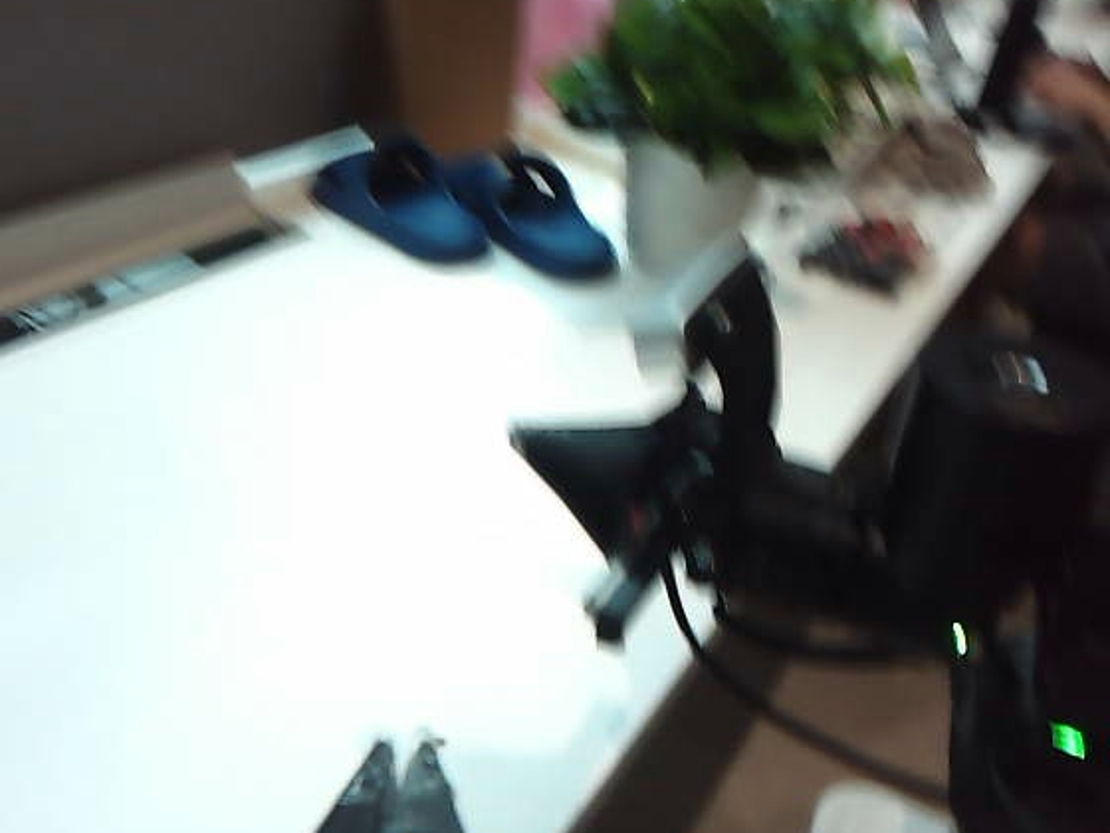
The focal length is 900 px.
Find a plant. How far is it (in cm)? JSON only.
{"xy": [738, 66], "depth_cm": 75.2}
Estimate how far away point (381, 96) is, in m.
1.07
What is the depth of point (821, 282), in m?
0.93
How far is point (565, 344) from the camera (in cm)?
79.4
